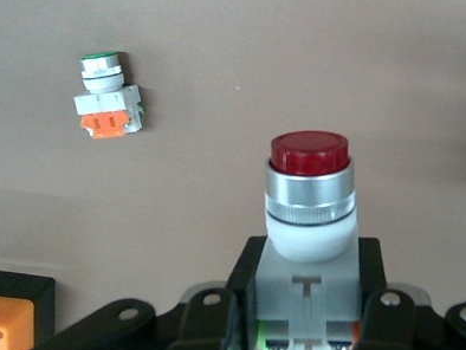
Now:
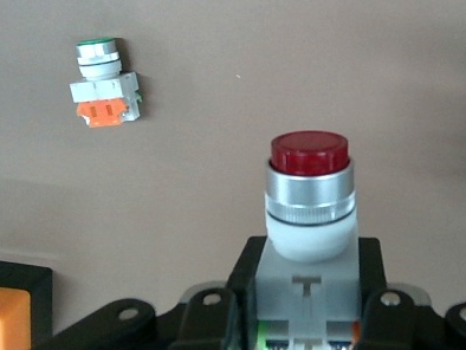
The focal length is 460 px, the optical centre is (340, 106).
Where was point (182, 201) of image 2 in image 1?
[183, 210]
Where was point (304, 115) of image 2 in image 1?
[302, 125]
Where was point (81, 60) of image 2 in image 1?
[84, 74]
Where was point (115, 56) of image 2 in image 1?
[118, 69]
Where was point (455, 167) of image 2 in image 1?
[450, 174]
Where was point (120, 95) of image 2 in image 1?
[122, 107]
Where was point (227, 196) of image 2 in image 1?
[228, 205]
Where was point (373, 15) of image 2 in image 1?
[368, 28]
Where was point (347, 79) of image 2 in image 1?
[343, 90]
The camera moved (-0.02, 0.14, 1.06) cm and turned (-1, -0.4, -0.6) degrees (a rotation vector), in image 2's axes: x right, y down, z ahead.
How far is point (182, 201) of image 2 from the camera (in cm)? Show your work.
In image 1: (183, 210)
Lens distortion: small
With the camera's turn undone = (183, 210) rotated by (1, 0.4, 0.6) degrees = (186, 200)
Parallax in x = 186 - 182 = 4 px, too small to triangulate
Depth: about 38.4 cm
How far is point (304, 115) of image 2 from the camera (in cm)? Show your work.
In image 1: (302, 125)
Lens distortion: small
With the camera's turn undone = (302, 125) rotated by (1, 0.4, 0.6) degrees = (305, 117)
Parallax in y = 117 - 115 = 2 px, too small to triangulate
Depth: about 36.5 cm
